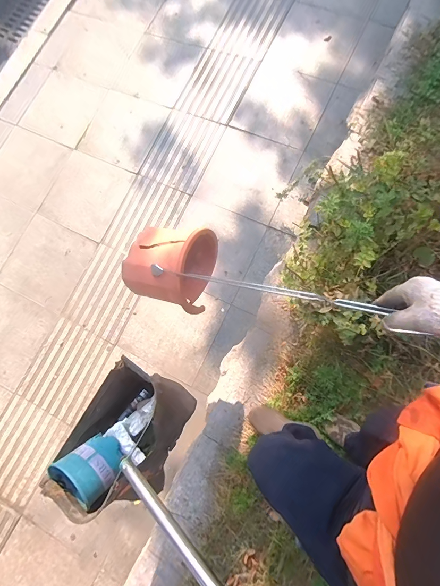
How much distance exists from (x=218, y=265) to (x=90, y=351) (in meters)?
0.751

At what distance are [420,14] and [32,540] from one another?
280.6 cm

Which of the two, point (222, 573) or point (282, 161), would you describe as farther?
point (282, 161)

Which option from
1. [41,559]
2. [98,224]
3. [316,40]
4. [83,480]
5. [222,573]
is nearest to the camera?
[83,480]

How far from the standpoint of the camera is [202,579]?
1.456 ft

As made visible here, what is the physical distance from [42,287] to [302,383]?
1283 mm

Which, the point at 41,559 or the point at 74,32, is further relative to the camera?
the point at 74,32

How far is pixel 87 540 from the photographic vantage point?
1256 mm

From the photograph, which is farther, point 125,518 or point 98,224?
point 98,224

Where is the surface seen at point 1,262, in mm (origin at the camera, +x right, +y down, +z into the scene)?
(-1061, -150, 1578)

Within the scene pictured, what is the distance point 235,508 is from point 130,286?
0.811 m

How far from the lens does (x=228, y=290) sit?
1.635 metres

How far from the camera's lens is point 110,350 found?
61.17 inches

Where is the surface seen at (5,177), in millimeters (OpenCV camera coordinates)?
(-1078, -579, 1632)

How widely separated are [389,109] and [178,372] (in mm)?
1514

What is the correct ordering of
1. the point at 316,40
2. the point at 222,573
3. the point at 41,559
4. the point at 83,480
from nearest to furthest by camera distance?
the point at 83,480 → the point at 222,573 → the point at 41,559 → the point at 316,40

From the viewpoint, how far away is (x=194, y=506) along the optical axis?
1.125 m

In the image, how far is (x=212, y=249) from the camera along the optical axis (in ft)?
3.042

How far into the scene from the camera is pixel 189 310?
876 millimetres

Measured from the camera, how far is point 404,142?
4.511 feet

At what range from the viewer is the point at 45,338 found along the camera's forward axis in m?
1.548

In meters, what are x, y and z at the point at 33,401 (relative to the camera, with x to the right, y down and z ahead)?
(-0.827, 0.484, 1.444)

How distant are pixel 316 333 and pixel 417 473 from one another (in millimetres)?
811
